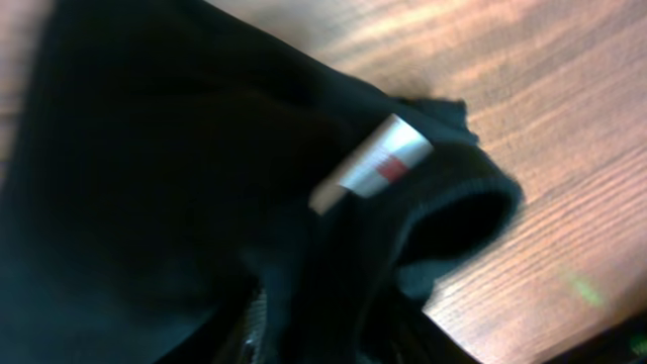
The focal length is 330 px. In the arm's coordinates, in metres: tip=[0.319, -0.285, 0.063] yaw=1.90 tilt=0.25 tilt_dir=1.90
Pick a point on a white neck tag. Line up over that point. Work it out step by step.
White neck tag: at (373, 165)
Spot straight below the gripper: (295, 218)
Offset right in the image ≈ 0.020 m
Offset up in the image ≈ 0.033 m
Image right, in the arm's axes = (cos(yaw), sin(yaw)) = (cos(1.90), sin(1.90)) = (-0.323, 0.946)
Image up, in the arm's axes = (-sin(yaw), cos(yaw)) = (-0.946, -0.323)
Move = offset right × image right + offset up × image up = 0.020 × (-0.323, 0.946) + 0.033 × (-0.946, -0.323) = (-0.038, 0.008) m
Goal = tip + move = (0.319, -0.285) + (-0.038, 0.008) = (0.281, -0.277) m
Distance to move = √((-0.038)² + 0.008²) = 0.039 m
Lined up already (within 0.02 m)? 0.039 ≥ 0.02, so no
